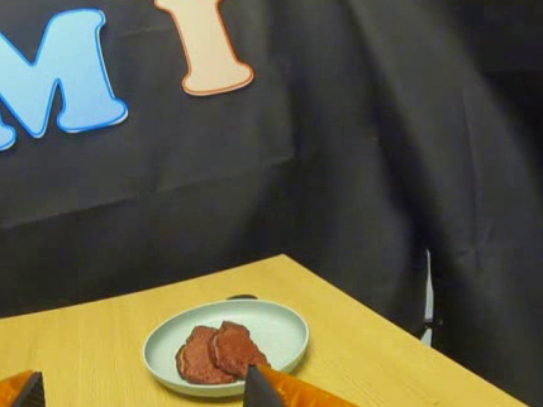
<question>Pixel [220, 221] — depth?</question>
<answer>825 mm.</answer>
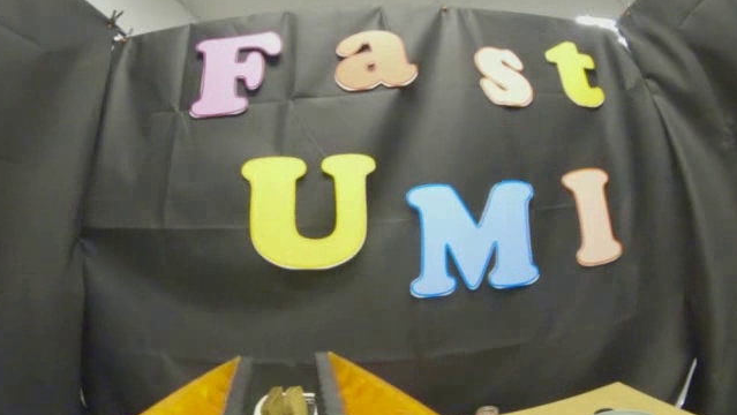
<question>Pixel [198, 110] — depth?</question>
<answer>1000 mm.</answer>
